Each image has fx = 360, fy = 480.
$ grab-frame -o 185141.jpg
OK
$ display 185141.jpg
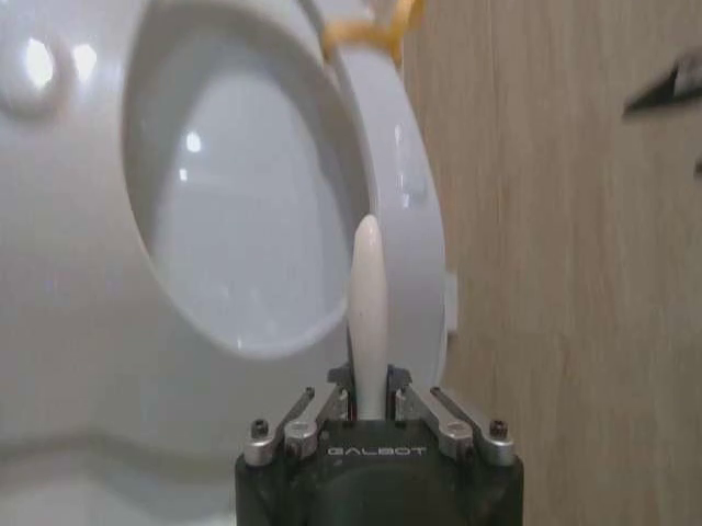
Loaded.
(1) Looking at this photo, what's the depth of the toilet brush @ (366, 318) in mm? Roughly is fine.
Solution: 177 mm
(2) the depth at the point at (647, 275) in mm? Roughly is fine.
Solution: 464 mm
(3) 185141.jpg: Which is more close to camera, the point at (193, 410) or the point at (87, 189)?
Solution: the point at (87, 189)
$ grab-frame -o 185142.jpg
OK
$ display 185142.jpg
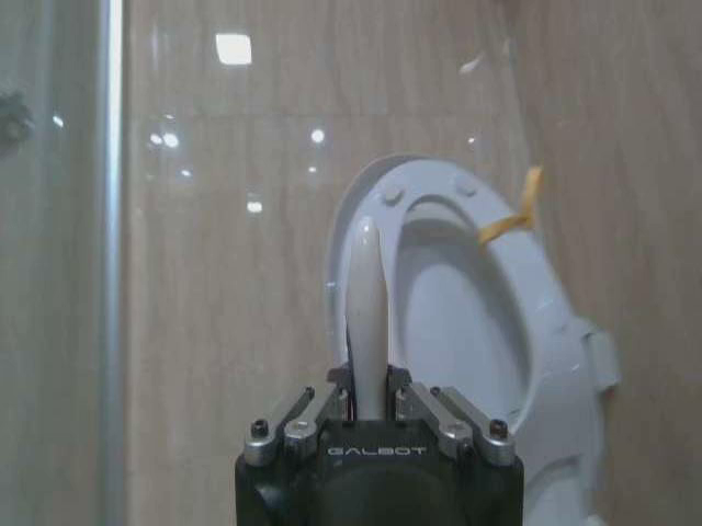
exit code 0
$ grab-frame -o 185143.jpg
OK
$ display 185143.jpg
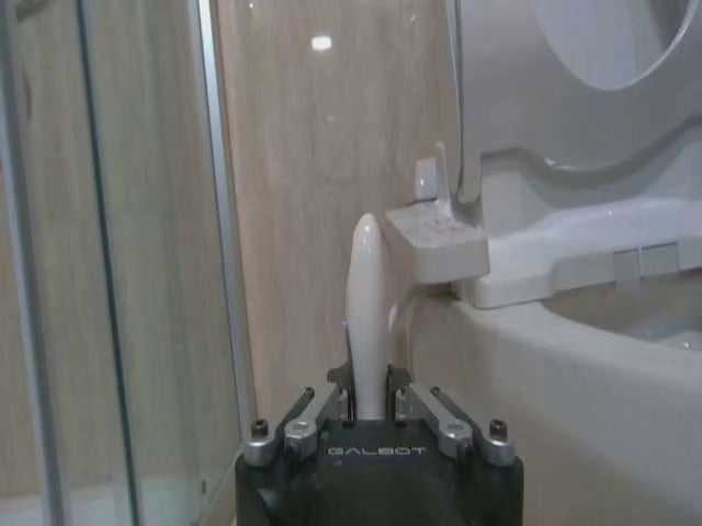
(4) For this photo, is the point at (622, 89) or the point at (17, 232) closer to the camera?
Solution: the point at (17, 232)
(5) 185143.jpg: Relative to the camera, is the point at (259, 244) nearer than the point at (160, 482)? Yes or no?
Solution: no
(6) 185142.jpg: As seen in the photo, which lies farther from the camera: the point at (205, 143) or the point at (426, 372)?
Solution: the point at (205, 143)
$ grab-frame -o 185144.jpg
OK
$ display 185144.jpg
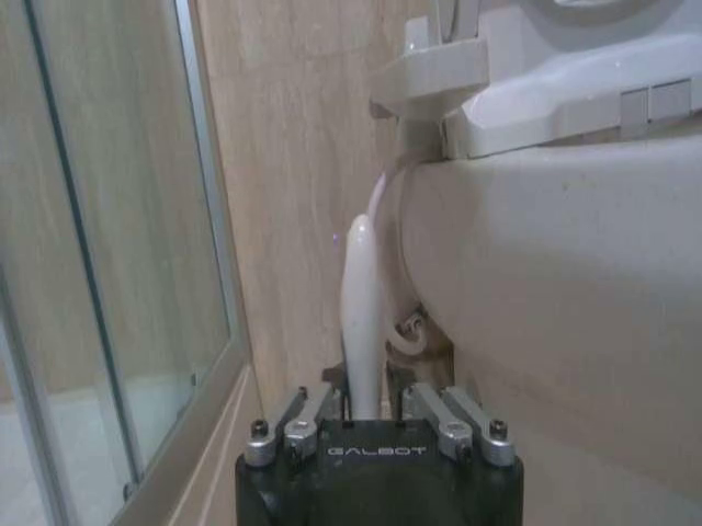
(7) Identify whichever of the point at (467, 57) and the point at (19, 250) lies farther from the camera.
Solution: the point at (19, 250)
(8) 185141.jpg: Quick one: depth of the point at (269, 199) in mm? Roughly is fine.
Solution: 369 mm
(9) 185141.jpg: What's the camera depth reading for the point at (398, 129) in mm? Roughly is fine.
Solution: 367 mm
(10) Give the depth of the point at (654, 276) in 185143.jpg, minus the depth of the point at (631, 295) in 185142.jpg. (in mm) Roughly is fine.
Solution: -356 mm
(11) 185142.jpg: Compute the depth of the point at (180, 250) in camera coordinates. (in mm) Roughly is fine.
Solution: 768 mm
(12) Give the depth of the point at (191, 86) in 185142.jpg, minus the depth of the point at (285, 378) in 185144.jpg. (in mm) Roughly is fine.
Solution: 179 mm
